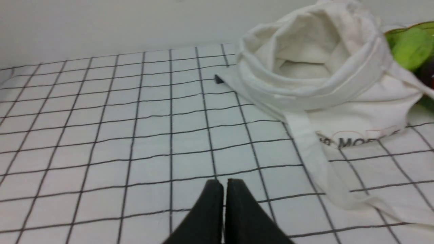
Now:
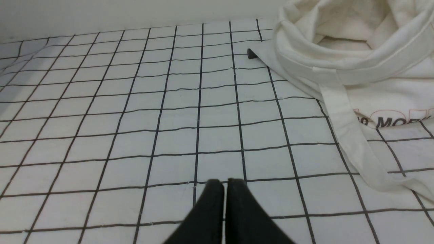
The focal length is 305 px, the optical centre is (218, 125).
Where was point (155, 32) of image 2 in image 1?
[123, 58]
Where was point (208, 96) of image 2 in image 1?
[179, 123]
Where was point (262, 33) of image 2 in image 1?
[228, 58]
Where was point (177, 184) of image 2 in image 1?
[153, 213]
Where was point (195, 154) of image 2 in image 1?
[169, 181]
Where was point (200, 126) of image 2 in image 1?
[173, 153]
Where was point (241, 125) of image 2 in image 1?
[213, 150]
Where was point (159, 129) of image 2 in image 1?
[132, 158]
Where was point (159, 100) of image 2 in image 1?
[131, 128]
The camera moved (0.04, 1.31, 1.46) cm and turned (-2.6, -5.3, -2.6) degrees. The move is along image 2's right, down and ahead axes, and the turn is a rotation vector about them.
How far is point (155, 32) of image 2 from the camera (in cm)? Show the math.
Same point in image 1: (123, 58)
Lens distortion: small
Corrected for the turn = (123, 58) rotated by (2.6, 5.3, 2.6) degrees = (156, 42)
Parallax in y = 42 - 32 = 10 px
Pixels from centre = 42 - 125 = -83 px
Depth = (focal length * move down - pixels from centre * move ahead) / parallax = (305 * 1.31 - (-83) * 1.46) / 10 = (399.55 - (-121.18)) / 10 = 520.73 / 10 = 52.1 cm
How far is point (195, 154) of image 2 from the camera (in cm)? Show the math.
Same point in image 1: (169, 181)
Lens distortion: small
Corrected for the turn = (169, 181) rotated by (2.6, 5.3, 2.6) degrees = (196, 165)
Parallax in y = 165 - 154 = 11 px
Pixels from centre = 165 - 125 = 40 px
Depth = (focal length * move down - pixels from centre * move ahead) / parallax = (305 * 1.31 - 40 * 1.46) / 11 = (399.55 - 58.4) / 11 = 341.15 / 11 = 31.0 cm
